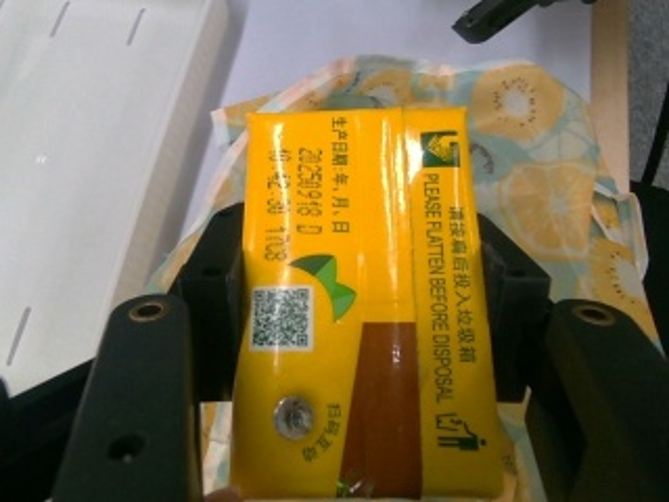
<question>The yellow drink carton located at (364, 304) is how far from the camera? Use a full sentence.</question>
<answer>The distance from the camera to the yellow drink carton located at (364, 304) is 3.4 inches.</answer>
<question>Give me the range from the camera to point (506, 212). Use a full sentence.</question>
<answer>From where the picture was taken, point (506, 212) is about 8.0 inches away.</answer>
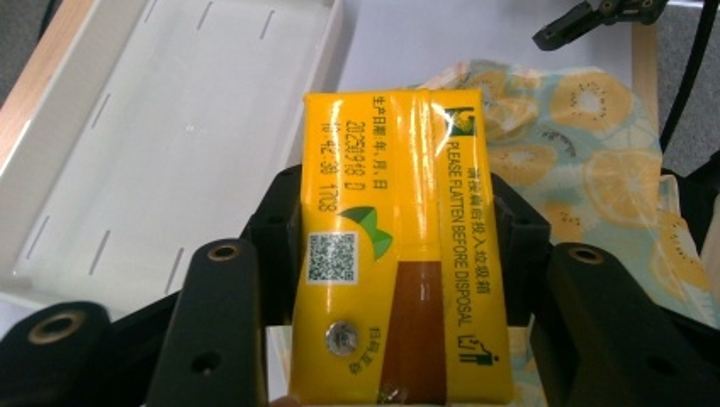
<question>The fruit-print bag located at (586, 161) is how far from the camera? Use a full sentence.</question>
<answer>The distance from the camera to the fruit-print bag located at (586, 161) is 8.2 inches.</answer>
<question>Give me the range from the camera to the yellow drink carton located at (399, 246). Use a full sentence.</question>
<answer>From where the picture was taken, the yellow drink carton located at (399, 246) is about 3.4 inches away.</answer>
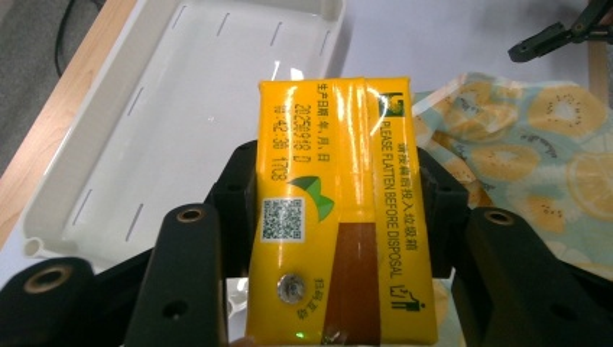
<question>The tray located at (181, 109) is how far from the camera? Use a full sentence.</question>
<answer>The distance from the camera to the tray located at (181, 109) is 12.5 inches.</answer>
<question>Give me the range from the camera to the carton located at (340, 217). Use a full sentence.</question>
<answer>From where the picture was taken, the carton located at (340, 217) is about 3.4 inches away.</answer>
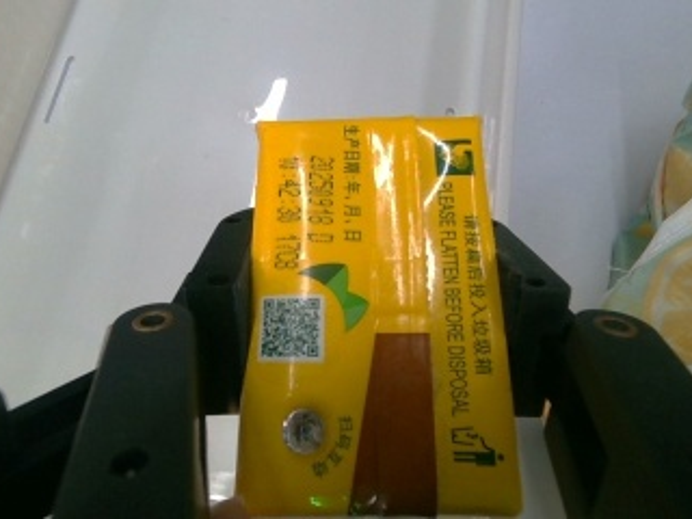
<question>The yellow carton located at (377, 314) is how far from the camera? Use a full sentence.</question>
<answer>The distance from the camera to the yellow carton located at (377, 314) is 3.4 inches.</answer>
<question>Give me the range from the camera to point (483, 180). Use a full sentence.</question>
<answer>From where the picture was taken, point (483, 180) is about 3.8 inches away.</answer>
